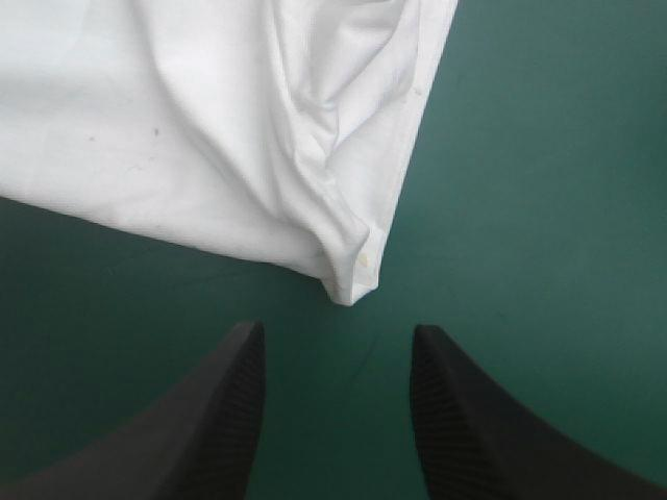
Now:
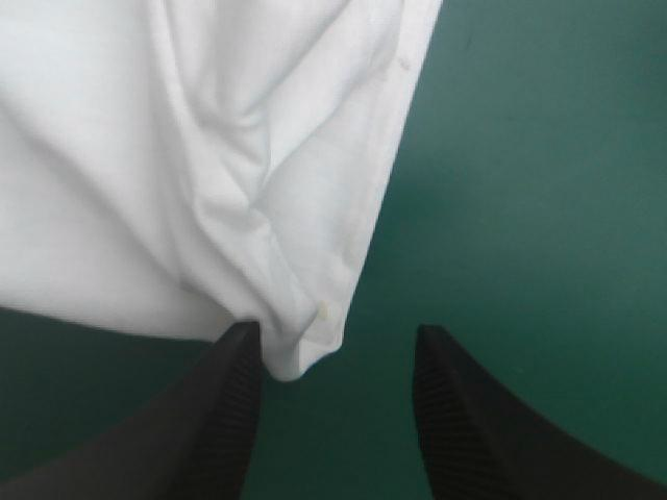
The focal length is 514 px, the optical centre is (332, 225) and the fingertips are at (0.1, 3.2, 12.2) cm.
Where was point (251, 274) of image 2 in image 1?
[328, 203]
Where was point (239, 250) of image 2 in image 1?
[320, 188]
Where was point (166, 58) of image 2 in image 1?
[279, 75]
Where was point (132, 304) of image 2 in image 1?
[248, 237]
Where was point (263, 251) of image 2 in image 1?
[333, 193]
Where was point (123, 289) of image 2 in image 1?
[242, 228]
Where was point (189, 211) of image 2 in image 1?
[290, 161]
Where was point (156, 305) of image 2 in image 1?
[263, 237]
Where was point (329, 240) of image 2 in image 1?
[367, 210]
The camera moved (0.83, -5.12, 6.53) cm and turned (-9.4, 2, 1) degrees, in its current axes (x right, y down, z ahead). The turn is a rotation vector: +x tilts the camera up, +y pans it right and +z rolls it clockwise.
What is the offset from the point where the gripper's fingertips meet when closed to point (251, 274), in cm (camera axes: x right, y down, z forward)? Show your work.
Same point in image 1: (328, 203)
Lens distortion: small
Without the rotation = (328, 203) rotated by (9.4, -2, -1) degrees = (309, 117)
Shift in y = 117 - 274 = -157 px
Pixels from centre = 117 - 225 = -108 px
Depth = (focal length * move down - pixels from centre * move ahead) / shift = (514 * (-5.12) - (-108) * 6.53) / (-157) = (-2631.68 - (-705.24)) / (-157) = -1926.44 / (-157) = 12.3 cm
Right of the camera = (x - centre x) * depth / focal length = (251 - 332) * 12.3 / 514 = -1.9 cm
Down from the camera = (y - centre y) * depth / focal length = (274 - 225) * 12.3 / 514 = 1.2 cm
Offset = (right, down, depth) - fingertips = (-1.9, 1.2, 12.3) - (0.1, 3.2, 12.2) = (-2.0, -2.0, 0.1) cm
Would the fingertips close on that exact spot? no
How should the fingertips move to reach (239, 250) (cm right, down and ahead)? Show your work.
Same point in image 1: (320, 188)
Lens distortion: small
Without the rotation = (320, 188) rotated by (9.4, -2, -1) degrees = (300, 102)
Shift in y = 102 - 250 = -148 px
Pixels from centre = 102 - 225 = -123 px
Depth = (focal length * move down - pixels from centre * move ahead) / shift = (514 * (-5.12) - (-123) * 6.53) / (-148) = (-2631.68 - (-803.19)) / (-148) = -1828.49 / (-148) = 12.4 cm
Right of the camera = (x - centre x) * depth / focal length = (239 - 332) * 12.4 / 514 = -2.2 cm
Down from the camera = (y - centre y) * depth / focal length = (250 - 225) * 12.4 / 514 = 0.6 cm
Offset = (right, down, depth) - fingertips = (-2.2, 0.6, 12.4) - (0.1, 3.2, 12.2) = (-2.3, -2.6, 0.2) cm
Would the fingertips close on that exact spot? no
